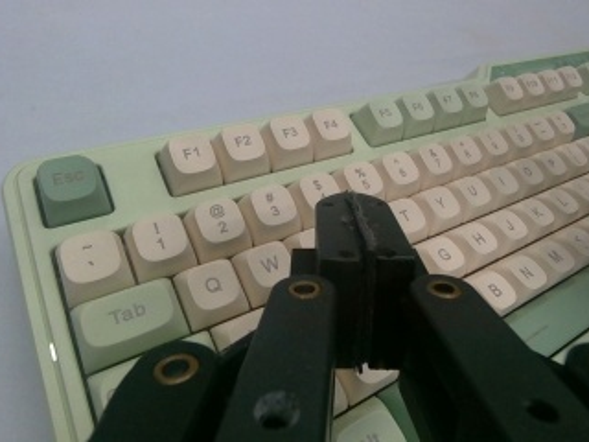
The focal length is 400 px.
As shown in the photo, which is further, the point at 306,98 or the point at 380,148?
the point at 306,98

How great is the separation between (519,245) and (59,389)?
0.537 ft

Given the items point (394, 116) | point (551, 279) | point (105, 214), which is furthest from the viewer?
point (394, 116)

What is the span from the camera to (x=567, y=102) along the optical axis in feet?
0.747

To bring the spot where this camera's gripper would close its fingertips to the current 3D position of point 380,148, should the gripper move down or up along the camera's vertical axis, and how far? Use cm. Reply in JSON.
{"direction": "up", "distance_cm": 3.3}

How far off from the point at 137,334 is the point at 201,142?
66 millimetres

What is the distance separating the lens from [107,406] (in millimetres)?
53

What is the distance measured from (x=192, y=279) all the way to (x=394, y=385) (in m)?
0.067

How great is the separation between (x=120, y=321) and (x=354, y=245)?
0.066 meters

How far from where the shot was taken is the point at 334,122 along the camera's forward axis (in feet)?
0.525

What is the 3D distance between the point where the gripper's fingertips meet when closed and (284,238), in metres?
0.030

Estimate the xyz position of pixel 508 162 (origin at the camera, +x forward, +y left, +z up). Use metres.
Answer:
(0.181, -0.099, 0.027)

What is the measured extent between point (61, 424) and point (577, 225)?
0.658ft

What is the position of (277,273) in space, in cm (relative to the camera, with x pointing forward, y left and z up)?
(12.4, 0.5, -1.6)

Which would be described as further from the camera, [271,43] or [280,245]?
[271,43]

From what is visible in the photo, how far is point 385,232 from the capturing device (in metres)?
0.083

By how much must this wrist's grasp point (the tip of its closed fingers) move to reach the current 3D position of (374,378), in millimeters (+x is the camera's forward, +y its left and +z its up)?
(2, -9, -43)

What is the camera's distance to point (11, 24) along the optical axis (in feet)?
0.696

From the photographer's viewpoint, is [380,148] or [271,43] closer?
[380,148]

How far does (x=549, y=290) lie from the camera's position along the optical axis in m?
0.152

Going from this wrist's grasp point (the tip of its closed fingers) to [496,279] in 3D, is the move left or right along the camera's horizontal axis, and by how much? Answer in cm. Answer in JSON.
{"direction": "right", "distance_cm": 6.0}

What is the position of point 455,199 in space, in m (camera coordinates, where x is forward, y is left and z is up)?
(0.158, -0.065, 0.008)

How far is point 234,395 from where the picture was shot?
52 millimetres

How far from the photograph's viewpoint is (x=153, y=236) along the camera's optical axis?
11.9 centimetres

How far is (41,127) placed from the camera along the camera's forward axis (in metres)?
0.178

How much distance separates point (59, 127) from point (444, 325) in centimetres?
18.4

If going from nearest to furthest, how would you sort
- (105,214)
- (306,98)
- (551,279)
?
(105,214), (551,279), (306,98)
